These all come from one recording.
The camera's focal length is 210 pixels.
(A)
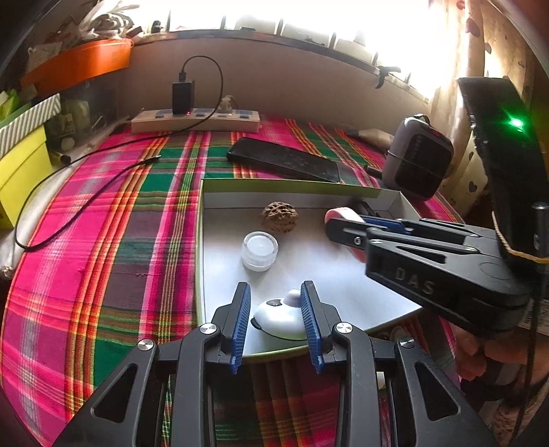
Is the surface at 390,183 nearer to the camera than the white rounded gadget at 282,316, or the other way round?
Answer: white rounded gadget at 282,316
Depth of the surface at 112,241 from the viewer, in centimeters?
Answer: 15
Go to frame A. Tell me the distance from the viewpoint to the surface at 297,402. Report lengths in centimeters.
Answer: 10
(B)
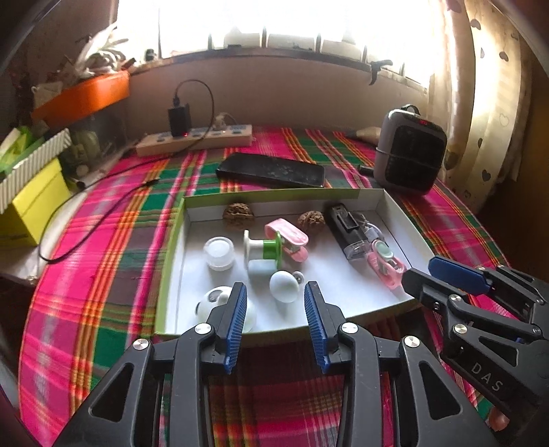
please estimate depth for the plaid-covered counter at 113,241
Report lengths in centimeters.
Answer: 20
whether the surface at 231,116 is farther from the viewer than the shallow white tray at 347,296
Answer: yes
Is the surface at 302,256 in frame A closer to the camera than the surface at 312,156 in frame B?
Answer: yes
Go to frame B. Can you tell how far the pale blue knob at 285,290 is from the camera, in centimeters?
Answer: 16
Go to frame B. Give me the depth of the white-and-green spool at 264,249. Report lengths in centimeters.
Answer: 18
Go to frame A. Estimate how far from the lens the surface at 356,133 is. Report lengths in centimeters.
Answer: 48
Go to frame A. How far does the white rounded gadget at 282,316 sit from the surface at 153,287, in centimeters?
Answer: 10
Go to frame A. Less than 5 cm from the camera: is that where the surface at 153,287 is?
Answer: no
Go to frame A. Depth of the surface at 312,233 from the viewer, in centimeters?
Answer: 20
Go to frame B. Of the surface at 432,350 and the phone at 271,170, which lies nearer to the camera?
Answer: surface at 432,350
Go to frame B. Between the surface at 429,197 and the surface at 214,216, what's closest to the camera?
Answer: surface at 214,216
